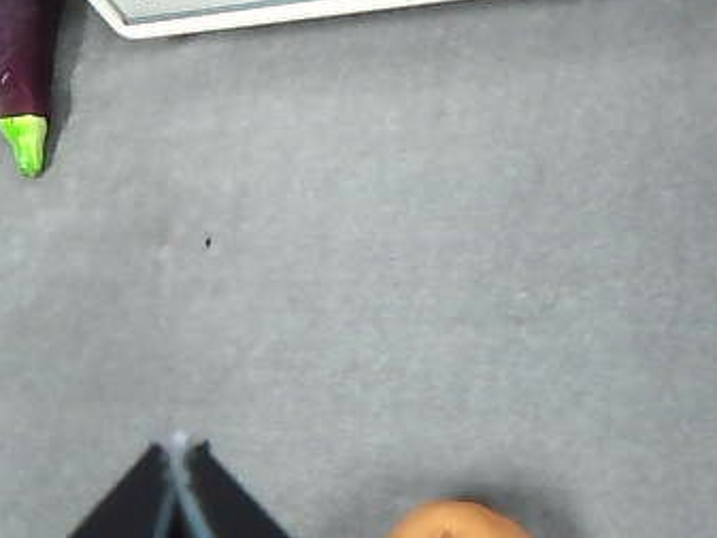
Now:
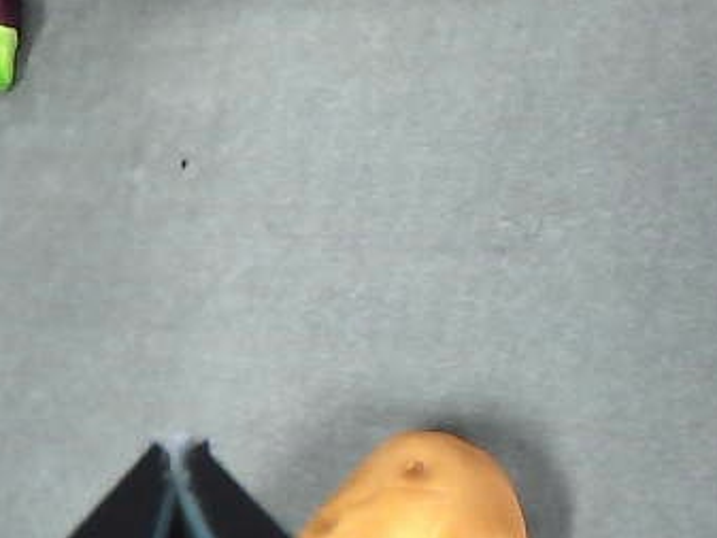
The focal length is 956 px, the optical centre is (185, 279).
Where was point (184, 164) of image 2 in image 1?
[208, 243]
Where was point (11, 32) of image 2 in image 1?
[41, 121]
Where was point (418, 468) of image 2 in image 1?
[446, 537]
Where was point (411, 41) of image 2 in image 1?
[424, 121]
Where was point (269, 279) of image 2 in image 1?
[293, 353]
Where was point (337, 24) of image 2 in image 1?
[351, 107]
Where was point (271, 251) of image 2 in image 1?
[294, 326]
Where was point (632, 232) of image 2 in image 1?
[647, 301]
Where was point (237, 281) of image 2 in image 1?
[262, 355]
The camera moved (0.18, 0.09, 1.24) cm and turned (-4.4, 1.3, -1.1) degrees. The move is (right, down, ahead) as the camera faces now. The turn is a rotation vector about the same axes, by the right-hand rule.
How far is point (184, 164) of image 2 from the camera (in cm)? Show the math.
In image 1: (208, 243)
Lens distortion: small
Corrected for the turn = (208, 243) rotated by (4.4, -1.3, 1.1) degrees = (188, 169)
Disparity in y = 169 - 164 = 5 px, too small to triangulate
Depth by eye ≈ 42.0 cm
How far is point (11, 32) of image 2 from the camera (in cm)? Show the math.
In image 1: (41, 121)
Lens distortion: small
Corrected for the turn = (41, 121) rotated by (4.4, -1.3, 1.1) degrees = (20, 41)
Disparity in x = 20 - 11 = 9 px, too small to triangulate
Depth by eye ≈ 46.4 cm
